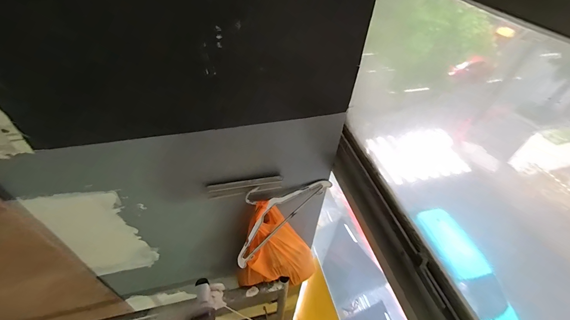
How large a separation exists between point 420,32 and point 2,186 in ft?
3.488

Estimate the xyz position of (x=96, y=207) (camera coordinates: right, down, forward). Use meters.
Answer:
(-0.510, 0.130, 0.708)

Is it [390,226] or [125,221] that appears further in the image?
[125,221]

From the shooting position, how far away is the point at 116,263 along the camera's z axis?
92.0 cm

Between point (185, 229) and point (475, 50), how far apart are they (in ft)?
3.205

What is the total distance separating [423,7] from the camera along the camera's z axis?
636 mm

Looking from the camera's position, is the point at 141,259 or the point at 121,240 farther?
the point at 141,259

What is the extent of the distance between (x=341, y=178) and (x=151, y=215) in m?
0.597

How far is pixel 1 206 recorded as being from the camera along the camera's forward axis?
64.1cm

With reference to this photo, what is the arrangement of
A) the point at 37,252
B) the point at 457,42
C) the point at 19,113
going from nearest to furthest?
the point at 19,113 → the point at 457,42 → the point at 37,252

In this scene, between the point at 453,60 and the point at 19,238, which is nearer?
the point at 453,60

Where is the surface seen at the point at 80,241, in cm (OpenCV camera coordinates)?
(-61.3, 24.6, 78.6)

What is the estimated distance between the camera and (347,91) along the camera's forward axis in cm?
65.3

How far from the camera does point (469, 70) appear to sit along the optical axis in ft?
2.037

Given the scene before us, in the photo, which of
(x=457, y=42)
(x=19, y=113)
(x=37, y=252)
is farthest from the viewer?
(x=37, y=252)

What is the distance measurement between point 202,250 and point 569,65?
112.6 centimetres

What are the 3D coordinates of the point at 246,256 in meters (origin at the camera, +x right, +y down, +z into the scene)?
(-0.130, 0.329, 0.889)

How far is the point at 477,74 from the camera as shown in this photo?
0.613 metres

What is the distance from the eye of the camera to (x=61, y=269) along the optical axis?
88.8 cm

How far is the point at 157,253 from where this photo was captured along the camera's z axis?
0.942 metres

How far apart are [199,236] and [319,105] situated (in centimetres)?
66.5

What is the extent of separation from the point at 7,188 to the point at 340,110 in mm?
810

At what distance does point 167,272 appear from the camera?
3.350 feet
